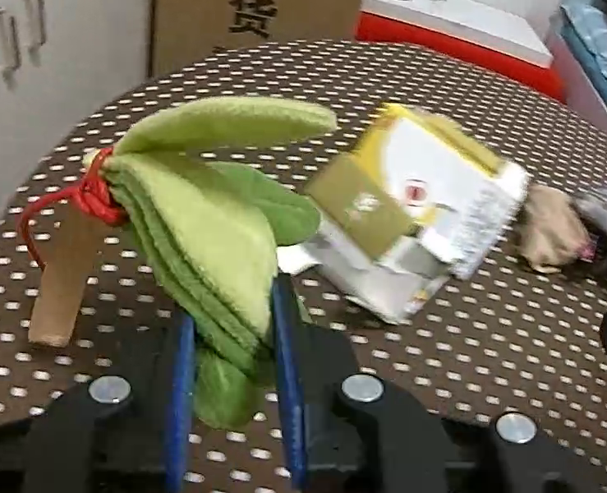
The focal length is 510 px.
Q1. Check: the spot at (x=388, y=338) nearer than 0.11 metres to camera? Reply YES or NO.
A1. NO.

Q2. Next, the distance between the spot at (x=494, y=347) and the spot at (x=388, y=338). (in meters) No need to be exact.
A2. Around 0.06 metres, point to point.

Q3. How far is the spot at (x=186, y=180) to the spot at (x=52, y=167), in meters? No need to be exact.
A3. approx 0.18 metres

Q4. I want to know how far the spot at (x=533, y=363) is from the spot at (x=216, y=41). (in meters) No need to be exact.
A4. I get 1.00 metres.

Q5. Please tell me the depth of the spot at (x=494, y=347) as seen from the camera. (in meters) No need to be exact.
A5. Roughly 0.24 metres from the viewpoint.

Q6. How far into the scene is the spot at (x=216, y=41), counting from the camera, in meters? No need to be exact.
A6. 1.04 metres from the camera.

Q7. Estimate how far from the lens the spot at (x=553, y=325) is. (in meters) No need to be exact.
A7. That's 0.26 metres.

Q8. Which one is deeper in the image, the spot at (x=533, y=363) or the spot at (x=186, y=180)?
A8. The spot at (x=533, y=363) is more distant.

